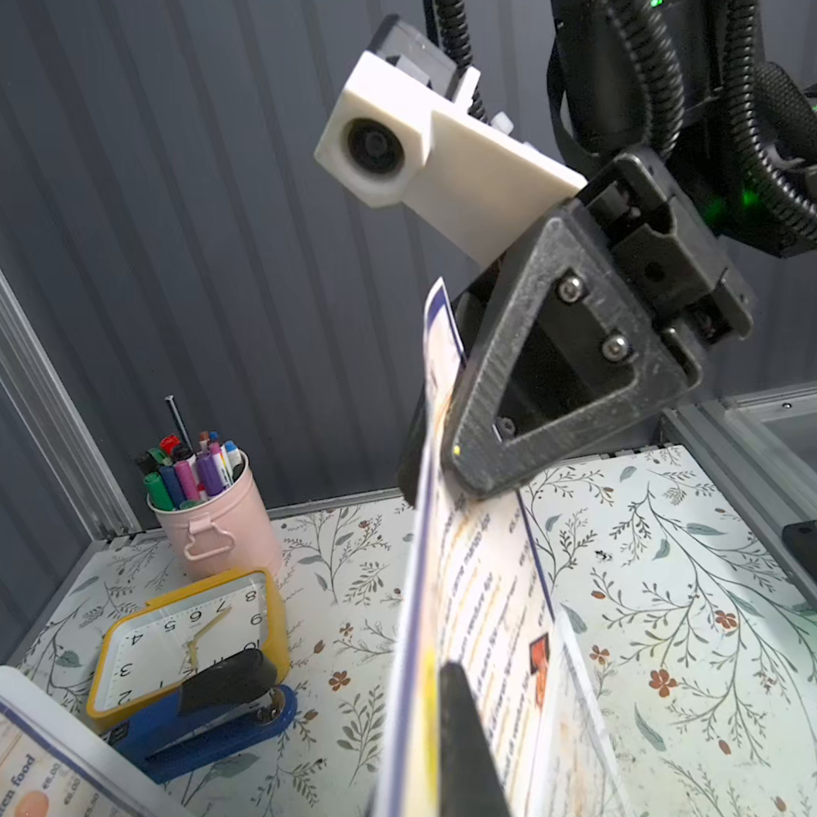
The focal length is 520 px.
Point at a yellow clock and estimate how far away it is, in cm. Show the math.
Position in the image: (213, 618)
Opposite edges: (96, 670), (285, 618)
Size in pixels = sqrt((285 - 96)^2 + (670 - 618)^2) = 196 px
True size ≈ 15.6 cm
Depth = focal length * true size / size in pixels = 520 * 15.6 / 196 = 41.4 cm
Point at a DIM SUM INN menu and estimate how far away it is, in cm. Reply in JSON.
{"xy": [477, 612], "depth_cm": 11.5}
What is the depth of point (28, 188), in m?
0.51
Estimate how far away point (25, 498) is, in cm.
57.9
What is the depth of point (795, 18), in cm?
47.6
